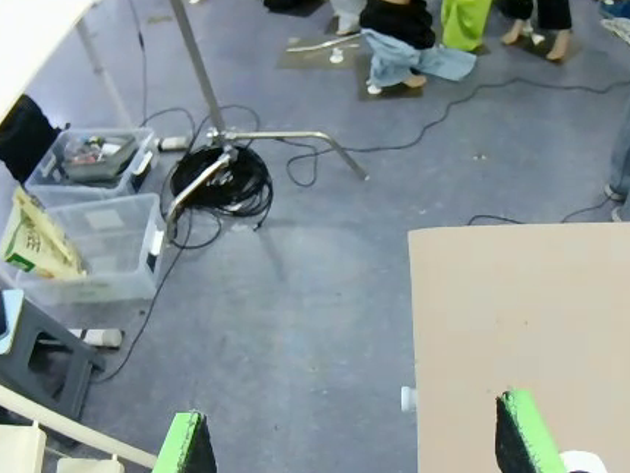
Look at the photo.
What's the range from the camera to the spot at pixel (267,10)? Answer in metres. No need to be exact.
Estimated at 3.02 m.
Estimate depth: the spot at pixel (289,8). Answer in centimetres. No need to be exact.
299 cm.
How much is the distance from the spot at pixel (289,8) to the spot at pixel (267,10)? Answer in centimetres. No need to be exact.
Close to 14 cm.
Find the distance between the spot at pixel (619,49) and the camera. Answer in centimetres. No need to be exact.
The spot at pixel (619,49) sits about 235 cm away.
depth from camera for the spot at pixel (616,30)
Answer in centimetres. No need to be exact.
Close to 245 cm.
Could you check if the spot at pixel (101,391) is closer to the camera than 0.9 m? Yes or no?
no
